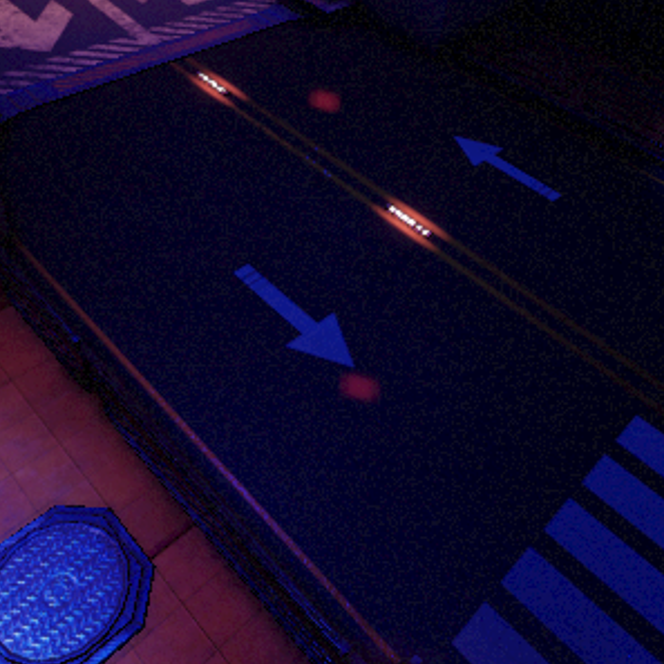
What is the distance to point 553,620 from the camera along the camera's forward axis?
9.91 metres

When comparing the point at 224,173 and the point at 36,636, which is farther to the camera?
the point at 224,173

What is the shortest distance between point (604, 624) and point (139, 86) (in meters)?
14.5

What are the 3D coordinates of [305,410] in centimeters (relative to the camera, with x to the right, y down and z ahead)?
(-41, 113, 1151)

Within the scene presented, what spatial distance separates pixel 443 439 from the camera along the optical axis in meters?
11.4

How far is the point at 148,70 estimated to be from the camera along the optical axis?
56.7 feet

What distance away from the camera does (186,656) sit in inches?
356

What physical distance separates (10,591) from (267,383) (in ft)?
14.5

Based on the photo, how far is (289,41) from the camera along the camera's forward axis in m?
19.0

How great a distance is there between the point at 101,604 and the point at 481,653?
15.3 feet

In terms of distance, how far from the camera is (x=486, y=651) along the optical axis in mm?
9592

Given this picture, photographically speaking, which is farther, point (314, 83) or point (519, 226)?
point (314, 83)

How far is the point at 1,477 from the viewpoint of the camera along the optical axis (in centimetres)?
1015

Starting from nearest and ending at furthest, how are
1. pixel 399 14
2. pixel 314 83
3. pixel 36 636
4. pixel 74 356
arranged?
pixel 36 636 < pixel 74 356 < pixel 314 83 < pixel 399 14

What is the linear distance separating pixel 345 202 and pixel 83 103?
22.1ft

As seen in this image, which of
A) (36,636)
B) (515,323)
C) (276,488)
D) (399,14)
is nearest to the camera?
(36,636)

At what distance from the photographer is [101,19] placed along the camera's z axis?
61.5 ft

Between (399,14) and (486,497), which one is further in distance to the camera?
(399,14)

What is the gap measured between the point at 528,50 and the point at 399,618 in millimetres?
16059

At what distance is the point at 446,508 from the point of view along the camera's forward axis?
35.2 feet

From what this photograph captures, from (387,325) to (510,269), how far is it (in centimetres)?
302

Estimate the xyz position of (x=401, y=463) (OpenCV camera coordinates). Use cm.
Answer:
(104, 187, 1110)

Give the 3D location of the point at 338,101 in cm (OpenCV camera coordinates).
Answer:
(18, -582, 1724)
